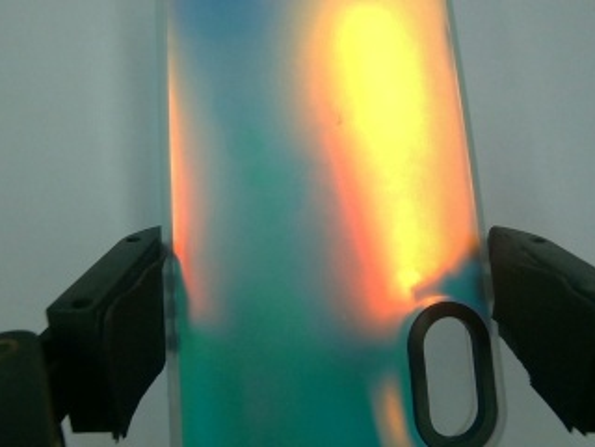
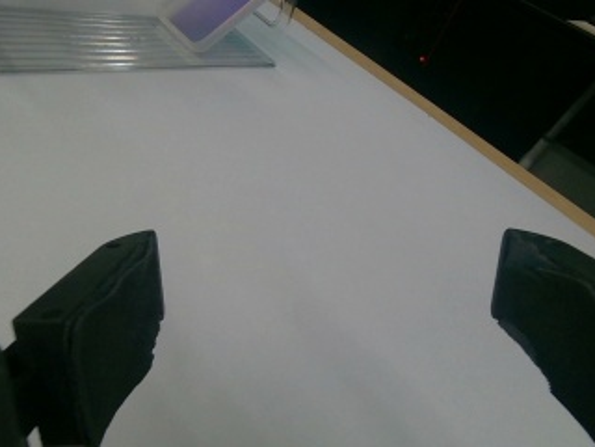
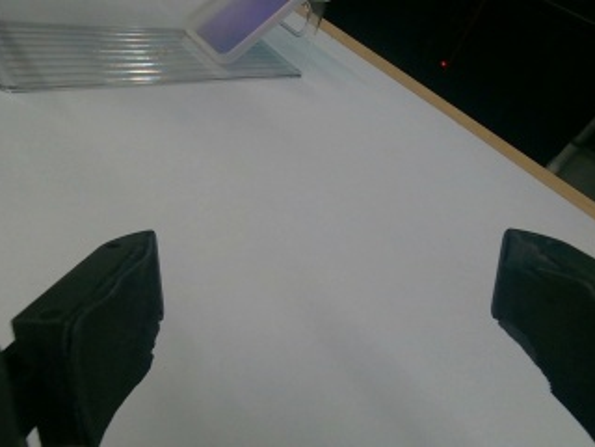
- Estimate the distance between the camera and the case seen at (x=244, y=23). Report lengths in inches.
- 13.8 inches
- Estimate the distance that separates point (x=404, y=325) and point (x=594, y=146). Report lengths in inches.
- 60.8 inches
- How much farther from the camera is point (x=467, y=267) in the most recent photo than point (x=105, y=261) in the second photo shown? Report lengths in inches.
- 7.1 inches
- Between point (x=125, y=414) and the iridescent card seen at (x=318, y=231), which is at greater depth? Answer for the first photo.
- the iridescent card seen at (x=318, y=231)
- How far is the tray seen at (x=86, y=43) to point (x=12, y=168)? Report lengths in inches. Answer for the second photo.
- 6.0 inches
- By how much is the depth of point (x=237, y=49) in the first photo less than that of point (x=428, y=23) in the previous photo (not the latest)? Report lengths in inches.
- 66.4 inches
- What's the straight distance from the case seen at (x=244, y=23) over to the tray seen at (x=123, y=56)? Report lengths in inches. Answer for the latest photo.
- 4.2 inches
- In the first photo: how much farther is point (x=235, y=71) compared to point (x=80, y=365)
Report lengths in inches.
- 1.2 inches
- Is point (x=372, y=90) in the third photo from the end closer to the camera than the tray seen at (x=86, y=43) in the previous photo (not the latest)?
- yes
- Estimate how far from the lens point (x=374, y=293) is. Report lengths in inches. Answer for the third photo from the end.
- 3.5 inches
